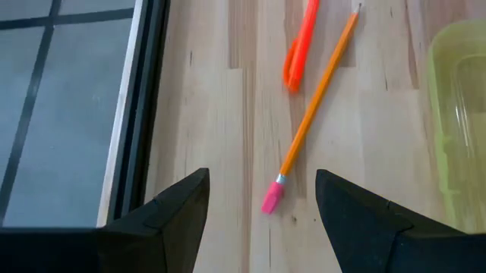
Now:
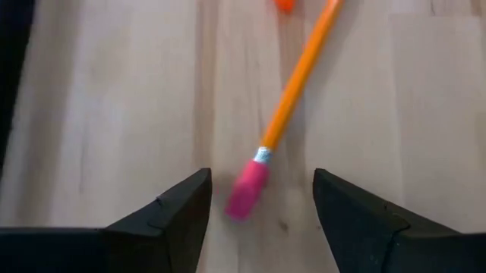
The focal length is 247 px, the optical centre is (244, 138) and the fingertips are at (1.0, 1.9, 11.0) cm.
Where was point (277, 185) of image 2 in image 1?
[290, 197]
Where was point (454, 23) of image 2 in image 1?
[401, 95]
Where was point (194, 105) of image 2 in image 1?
[242, 153]
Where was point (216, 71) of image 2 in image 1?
[254, 132]
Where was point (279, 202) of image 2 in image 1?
[292, 206]
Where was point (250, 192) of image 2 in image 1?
[274, 201]
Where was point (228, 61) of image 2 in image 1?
[261, 125]
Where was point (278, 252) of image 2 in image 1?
[291, 234]
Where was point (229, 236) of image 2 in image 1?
[263, 224]
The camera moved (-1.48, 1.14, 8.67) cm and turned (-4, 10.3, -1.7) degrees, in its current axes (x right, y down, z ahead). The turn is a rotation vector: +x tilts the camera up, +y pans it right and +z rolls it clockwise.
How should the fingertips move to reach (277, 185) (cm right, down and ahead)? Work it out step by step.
Same point in image 1: (290, 197)
Lens distortion: small
Corrected for the turn = (290, 197) rotated by (4, -10.3, 1.7) degrees = (243, 179)
Disparity in x = 243 - 277 = -34 px
Pixels from centre = 243 - 244 = -1 px
Depth = (focal length * move right - pixels from centre * move ahead) / disparity = (247 * (-1.48) - (-1) * 8.67) / (-34) = (-365.56 - (-8.67)) / (-34) = -356.89 / (-34) = 10.5 cm
Right of the camera = (x - centre x) * depth / focal length = (277 - 244) * 10.5 / 247 = 1.4 cm
Down from the camera = (y - centre y) * depth / focal length = (185 - 138) * 10.5 / 247 = 2.0 cm
From the fingertips = (right, down, depth) - fingertips = (1.4, 2.0, 10.5) - (1.0, 1.9, 11.0) = (0.4, 0.1, -0.5) cm
Would closing now pinch that exact spot? yes
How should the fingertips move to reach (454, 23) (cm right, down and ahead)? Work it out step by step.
Same point in image 1: (401, 95)
Lens distortion: small
Corrected for the turn = (401, 95) rotated by (4, -10.3, 1.7) degrees = (347, 85)
Disparity in x = 347 - 454 = -107 px
Pixels from centre = 347 - 244 = 103 px
Depth = (focal length * move right - pixels from centre * move ahead) / disparity = (247 * (-1.48) - 103 * 8.67) / (-107) = (-365.56 - 893.01) / (-107) = -1258.57 / (-107) = 11.8 cm
Right of the camera ~ 10.2 cm
Down from the camera ~ -5.6 cm
From the fingertips = (right, down, depth) - fingertips = (10.2, -5.6, 11.8) - (1.0, 1.9, 11.0) = (9.2, -7.5, 0.8) cm
Would closing now pinch that exact spot? no
